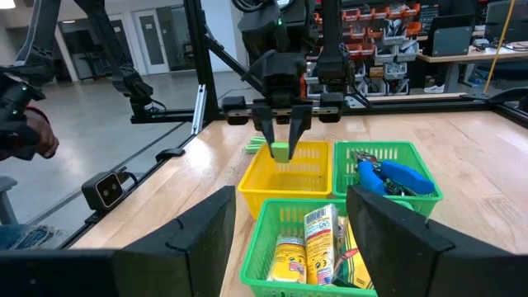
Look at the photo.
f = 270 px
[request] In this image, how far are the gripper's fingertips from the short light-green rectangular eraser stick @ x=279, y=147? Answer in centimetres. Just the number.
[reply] 27
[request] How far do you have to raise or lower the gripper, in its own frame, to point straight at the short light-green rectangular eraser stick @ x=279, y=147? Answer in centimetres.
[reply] down by 7
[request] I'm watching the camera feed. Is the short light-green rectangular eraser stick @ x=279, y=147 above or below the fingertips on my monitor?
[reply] above
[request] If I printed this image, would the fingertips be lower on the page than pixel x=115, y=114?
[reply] yes
